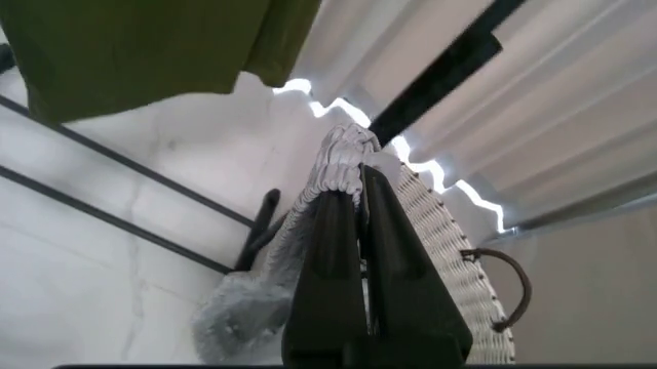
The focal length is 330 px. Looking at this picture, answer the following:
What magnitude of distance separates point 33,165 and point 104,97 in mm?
440

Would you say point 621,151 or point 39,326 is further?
point 621,151

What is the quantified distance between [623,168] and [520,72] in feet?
1.894

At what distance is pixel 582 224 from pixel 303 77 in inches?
43.64

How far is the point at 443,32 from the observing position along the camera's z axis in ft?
3.305

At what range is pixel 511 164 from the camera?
133.5 cm

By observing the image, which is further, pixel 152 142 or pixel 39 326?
pixel 152 142

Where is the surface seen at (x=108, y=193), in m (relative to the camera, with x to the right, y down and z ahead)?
(-0.511, 0.020, 0.772)

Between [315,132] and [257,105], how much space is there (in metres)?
0.224

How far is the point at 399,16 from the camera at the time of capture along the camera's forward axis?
969 mm

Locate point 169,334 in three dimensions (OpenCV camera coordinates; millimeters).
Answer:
(-343, 329, 722)

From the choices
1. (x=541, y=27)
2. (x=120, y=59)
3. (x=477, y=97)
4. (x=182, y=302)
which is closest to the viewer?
(x=120, y=59)

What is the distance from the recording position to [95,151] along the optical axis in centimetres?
79.4

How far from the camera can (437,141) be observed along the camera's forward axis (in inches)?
51.88

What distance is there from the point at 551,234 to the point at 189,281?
4.034ft

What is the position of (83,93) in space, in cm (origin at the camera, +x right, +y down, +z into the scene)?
(-31.3, -11.7, 42.4)

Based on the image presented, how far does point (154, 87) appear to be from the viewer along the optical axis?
0.486 metres

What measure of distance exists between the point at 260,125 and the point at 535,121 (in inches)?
37.42

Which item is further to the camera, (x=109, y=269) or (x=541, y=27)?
(x=541, y=27)

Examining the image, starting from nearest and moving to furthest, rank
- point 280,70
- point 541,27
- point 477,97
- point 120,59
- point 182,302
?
point 120,59, point 280,70, point 182,302, point 541,27, point 477,97

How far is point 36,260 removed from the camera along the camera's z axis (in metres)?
0.662

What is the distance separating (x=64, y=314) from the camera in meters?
0.646

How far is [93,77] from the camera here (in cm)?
40.7
